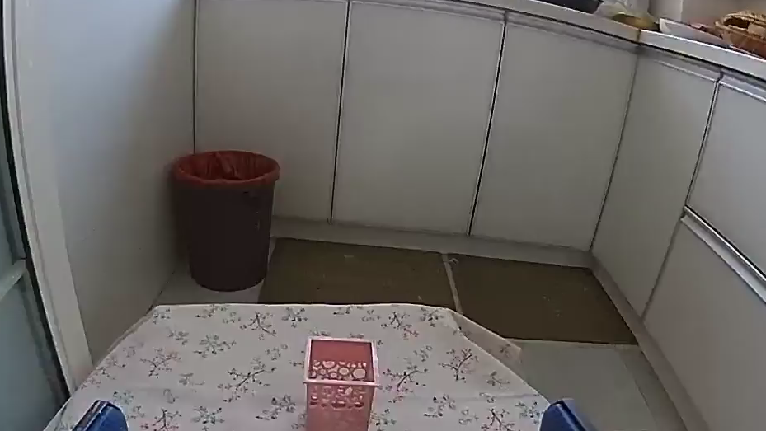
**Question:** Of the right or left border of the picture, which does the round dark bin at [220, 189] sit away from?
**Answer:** right

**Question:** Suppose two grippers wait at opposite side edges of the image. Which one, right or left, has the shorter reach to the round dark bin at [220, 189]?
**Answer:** left

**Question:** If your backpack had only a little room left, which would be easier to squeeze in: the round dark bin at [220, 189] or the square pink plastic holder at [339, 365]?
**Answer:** the square pink plastic holder

